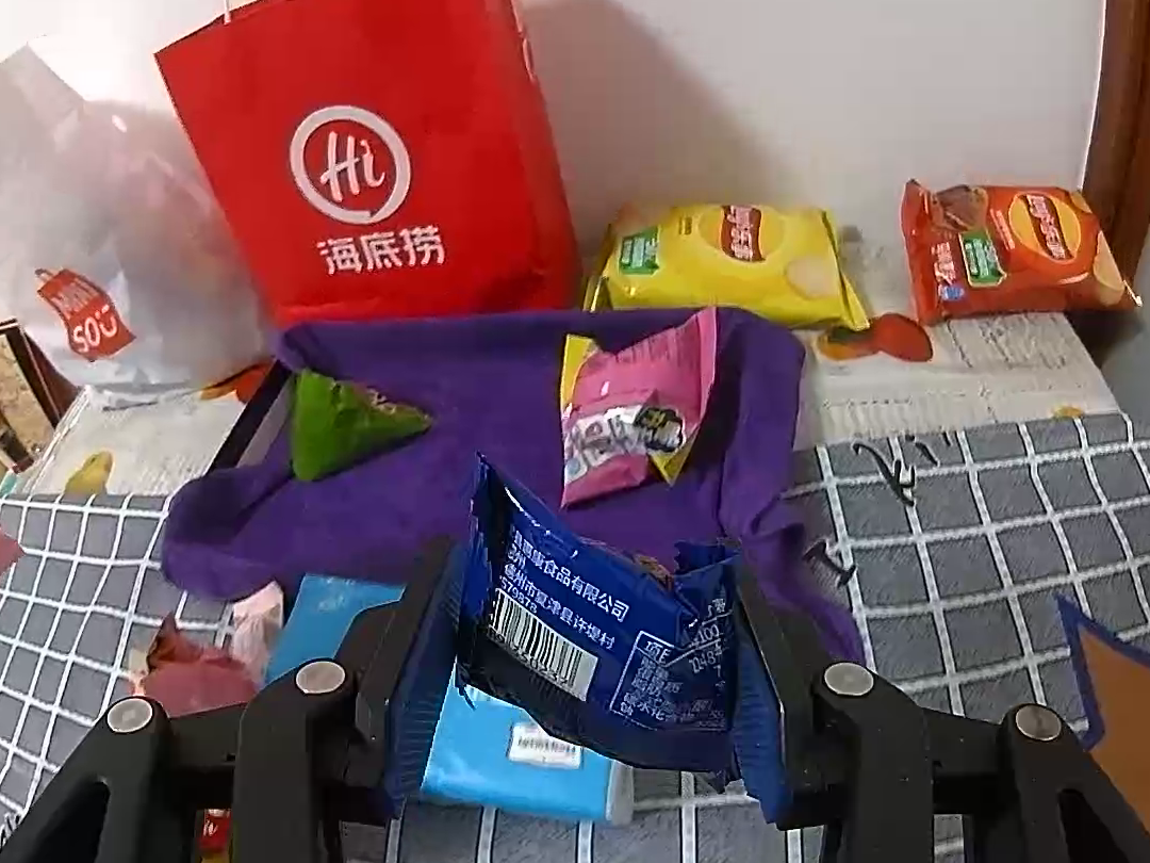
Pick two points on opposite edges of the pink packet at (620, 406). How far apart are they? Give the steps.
Physical size ≈ 7.7 cm
Opposite edges: (561, 408), (706, 405)
Size in the image = √((706 − 561)² + (408 − 405)²) = 145 px
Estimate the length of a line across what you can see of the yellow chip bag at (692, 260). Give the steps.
Physical size ≈ 17.3 cm
Opposite edges: (602, 255), (842, 270)
Size in the image = √((842 − 602)² + (270 − 255)²) = 240 px
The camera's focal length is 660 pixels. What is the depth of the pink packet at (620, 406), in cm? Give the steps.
Depth = focal length × physical size / size in the image = 660 × 7.7 / 145 = 35.0 cm
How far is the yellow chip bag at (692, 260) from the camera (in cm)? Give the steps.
Depth = focal length × physical size / size in the image = 660 × 17.3 / 240 = 47.6 cm
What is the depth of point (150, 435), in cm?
47.8
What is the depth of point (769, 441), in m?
0.333
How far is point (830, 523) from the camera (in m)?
0.323
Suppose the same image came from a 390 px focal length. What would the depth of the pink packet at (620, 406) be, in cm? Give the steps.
Depth = focal length × physical size / size in the image = 390 × 7.7 / 145 = 20.7 cm
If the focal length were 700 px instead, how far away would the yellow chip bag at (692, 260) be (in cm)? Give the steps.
Depth = focal length × physical size / size in the image = 700 × 17.3 / 240 = 50.5 cm
